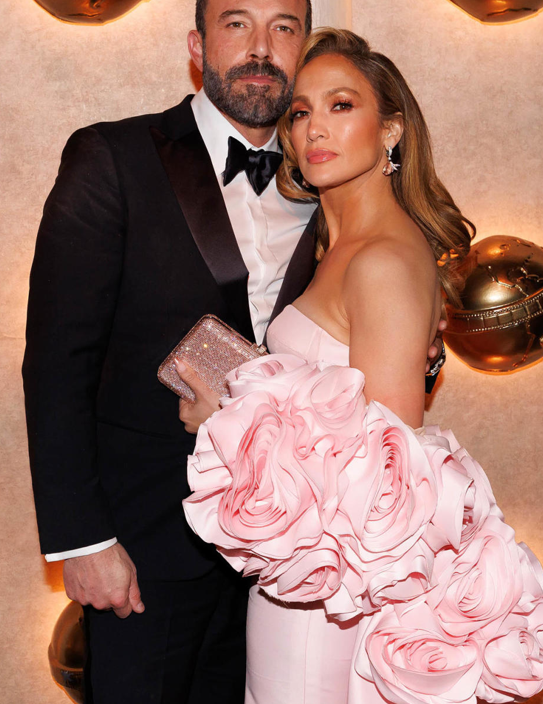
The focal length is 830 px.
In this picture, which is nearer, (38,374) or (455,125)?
(38,374)

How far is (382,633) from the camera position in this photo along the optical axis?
1589 millimetres

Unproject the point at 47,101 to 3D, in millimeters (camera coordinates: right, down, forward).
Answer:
(-696, -779, 2597)

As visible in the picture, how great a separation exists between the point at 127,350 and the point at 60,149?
0.90m

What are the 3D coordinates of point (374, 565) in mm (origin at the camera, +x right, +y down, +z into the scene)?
(182, 377, 1468)

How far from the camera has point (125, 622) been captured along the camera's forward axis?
6.72 feet

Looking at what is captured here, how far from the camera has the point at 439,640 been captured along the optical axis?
1.57m

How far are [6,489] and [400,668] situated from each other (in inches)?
63.6

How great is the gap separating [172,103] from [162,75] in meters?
0.09

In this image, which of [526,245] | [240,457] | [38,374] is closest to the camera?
[240,457]

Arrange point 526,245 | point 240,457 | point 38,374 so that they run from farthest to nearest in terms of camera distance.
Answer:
point 526,245, point 38,374, point 240,457

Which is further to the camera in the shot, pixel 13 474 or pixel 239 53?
pixel 13 474

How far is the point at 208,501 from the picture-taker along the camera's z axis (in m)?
1.63

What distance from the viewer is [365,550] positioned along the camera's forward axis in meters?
1.46

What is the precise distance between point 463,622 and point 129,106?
1856 mm

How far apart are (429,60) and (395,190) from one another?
788mm

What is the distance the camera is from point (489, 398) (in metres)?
2.85

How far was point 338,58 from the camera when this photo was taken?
2.05 meters

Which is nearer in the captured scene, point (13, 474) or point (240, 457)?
point (240, 457)

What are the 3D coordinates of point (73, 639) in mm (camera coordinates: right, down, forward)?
(-594, 862, 2508)

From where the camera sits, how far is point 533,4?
96.4 inches

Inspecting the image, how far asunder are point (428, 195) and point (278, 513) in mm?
1050

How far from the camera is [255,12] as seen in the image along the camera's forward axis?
7.09 feet
